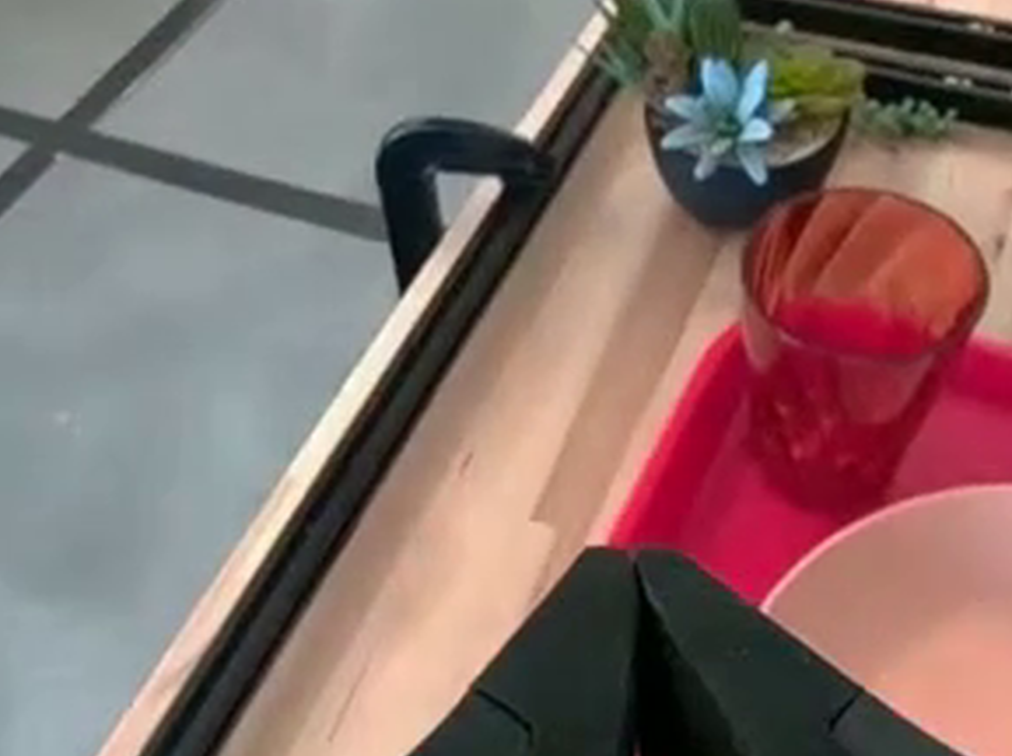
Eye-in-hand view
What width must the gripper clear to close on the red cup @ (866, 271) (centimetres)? My estimate is 8.2 centimetres.
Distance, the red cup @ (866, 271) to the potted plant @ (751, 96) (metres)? Looks like 0.119 metres.
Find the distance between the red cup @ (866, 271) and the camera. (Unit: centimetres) About 45.2 centimetres from the camera.
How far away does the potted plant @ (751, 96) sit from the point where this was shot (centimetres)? 52.3 centimetres.
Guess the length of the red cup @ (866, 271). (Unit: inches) Probably 5.1 inches.
